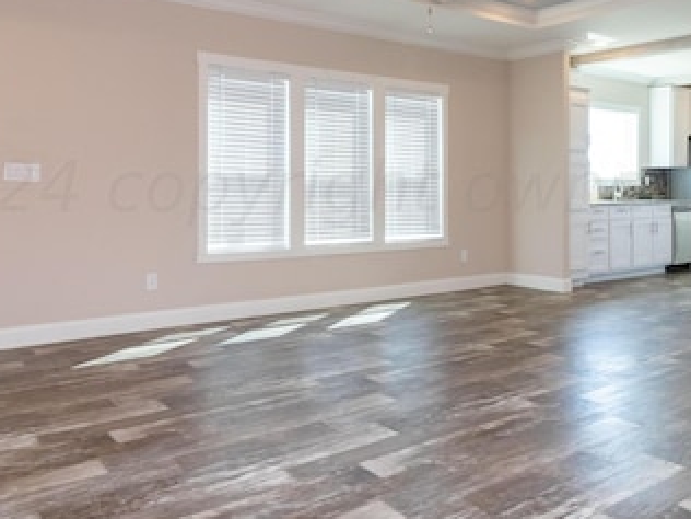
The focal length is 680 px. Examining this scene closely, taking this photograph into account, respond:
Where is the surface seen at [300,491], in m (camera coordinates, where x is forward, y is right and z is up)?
(2.65, -0.16, -0.85)

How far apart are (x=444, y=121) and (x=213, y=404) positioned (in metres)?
4.23

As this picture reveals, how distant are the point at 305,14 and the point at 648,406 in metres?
4.16

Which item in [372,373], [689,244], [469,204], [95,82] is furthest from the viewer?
[689,244]

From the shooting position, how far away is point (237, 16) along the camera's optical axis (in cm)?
553

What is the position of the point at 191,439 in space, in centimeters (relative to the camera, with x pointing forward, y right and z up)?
(321, -68, -79)

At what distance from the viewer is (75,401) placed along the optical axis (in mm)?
3755

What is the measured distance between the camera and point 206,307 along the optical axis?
5649 millimetres

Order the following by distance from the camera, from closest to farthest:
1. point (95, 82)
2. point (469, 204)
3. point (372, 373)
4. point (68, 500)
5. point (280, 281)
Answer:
1. point (68, 500)
2. point (372, 373)
3. point (95, 82)
4. point (280, 281)
5. point (469, 204)

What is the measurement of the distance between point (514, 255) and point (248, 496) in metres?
5.48

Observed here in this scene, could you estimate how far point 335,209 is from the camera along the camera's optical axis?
248 inches

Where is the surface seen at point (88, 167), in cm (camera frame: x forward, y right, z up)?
(504, -185, 68)

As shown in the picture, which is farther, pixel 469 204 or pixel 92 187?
pixel 469 204

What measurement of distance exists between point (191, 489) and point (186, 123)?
339cm

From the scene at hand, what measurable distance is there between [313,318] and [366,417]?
2407 mm

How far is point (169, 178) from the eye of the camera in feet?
17.6

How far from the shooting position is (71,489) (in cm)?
273

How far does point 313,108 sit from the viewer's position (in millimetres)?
6045

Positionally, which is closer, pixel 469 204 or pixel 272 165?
pixel 272 165

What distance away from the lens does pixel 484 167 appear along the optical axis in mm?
7293

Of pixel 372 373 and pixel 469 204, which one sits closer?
pixel 372 373

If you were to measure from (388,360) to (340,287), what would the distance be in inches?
78.0

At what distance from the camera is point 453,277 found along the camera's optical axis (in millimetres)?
7143
